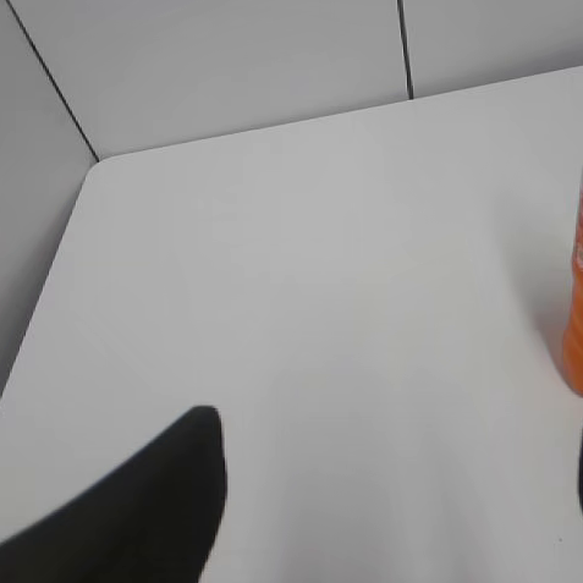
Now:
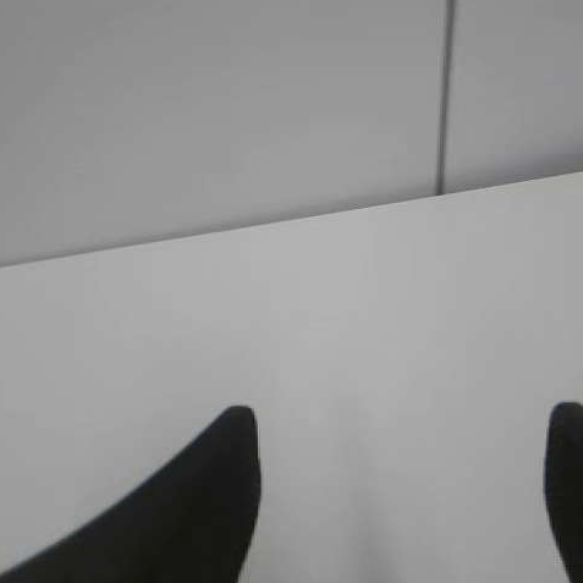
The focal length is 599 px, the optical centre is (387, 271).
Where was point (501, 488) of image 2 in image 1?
[390, 250]
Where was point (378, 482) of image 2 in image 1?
[323, 250]
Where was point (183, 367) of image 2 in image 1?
[219, 202]
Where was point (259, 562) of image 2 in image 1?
[256, 284]
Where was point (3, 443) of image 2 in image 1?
[119, 239]
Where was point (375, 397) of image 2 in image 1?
[329, 213]
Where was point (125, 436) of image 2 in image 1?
[186, 235]
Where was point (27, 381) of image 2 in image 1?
[130, 211]
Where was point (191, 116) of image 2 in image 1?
[220, 47]
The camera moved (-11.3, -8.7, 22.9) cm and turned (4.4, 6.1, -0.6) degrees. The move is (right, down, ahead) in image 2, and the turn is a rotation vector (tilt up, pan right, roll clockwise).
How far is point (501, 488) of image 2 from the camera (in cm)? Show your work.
Same point in image 1: (390, 250)
Lens distortion: small
Corrected for the turn = (390, 250) rotated by (-4.4, -6.1, 0.6) degrees = (326, 296)
Parallax in y = 296 - 488 = -192 px
Pixels from centre = 296 - 271 = 25 px
Depth = (focal length × move down - pixels from centre × move ahead) / parallax = (599 × (-8.7) - 25 × 22.9) / (-192) = (-5211.3 - 572.5) / (-192) = -5783.8 / (-192) = 30.1 cm
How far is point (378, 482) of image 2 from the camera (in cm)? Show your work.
Same point in image 1: (323, 250)
Lens distortion: small
Corrected for the turn = (323, 250) rotated by (-4.4, -6.1, 0.6) degrees = (257, 295)
Parallax in y = 295 - 482 = -187 px
Pixels from centre = 295 - 271 = 24 px
Depth = (focal length × move down - pixels from centre × move ahead) / parallax = (599 × (-8.7) - 24 × 22.9) / (-187) = (-5211.3 - 549.6) / (-187) = -5760.9 / (-187) = 30.8 cm
